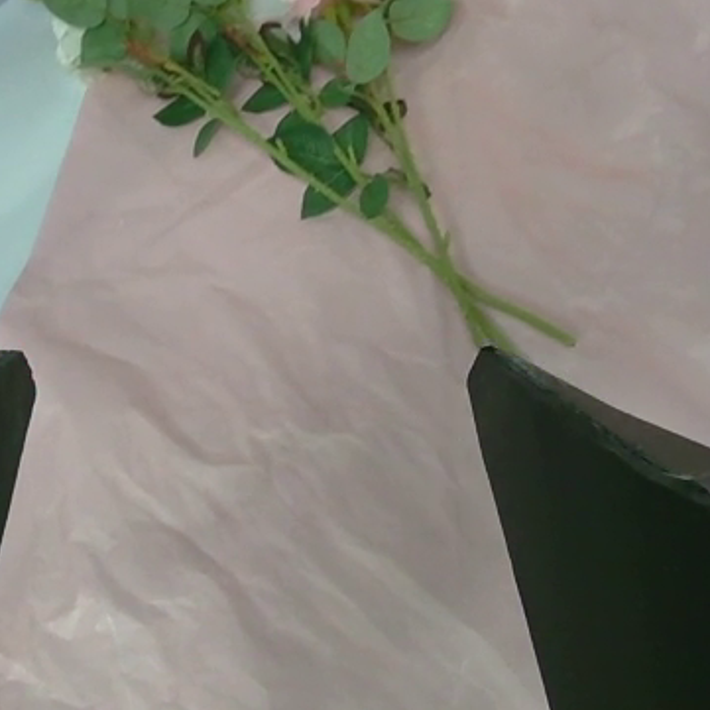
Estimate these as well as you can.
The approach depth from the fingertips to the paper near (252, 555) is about 0.05 metres.
